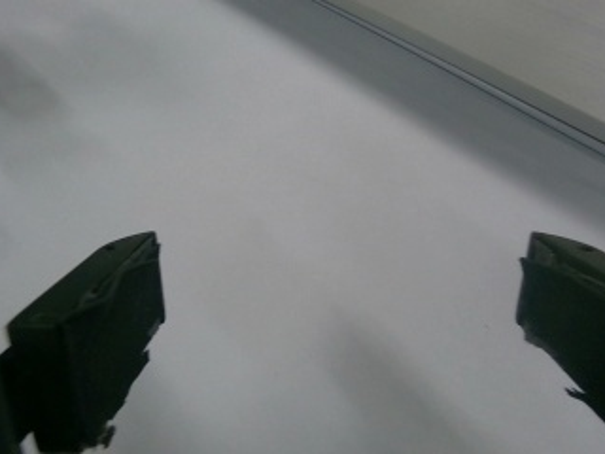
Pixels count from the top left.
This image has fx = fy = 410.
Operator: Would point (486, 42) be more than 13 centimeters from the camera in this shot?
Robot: Yes
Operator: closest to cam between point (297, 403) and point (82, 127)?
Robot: Point (297, 403)
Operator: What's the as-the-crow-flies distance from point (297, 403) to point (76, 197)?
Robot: Around 14.7 centimeters
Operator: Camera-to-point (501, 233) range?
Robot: Around 17.8 centimeters
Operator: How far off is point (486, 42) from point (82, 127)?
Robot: Around 23.1 centimeters
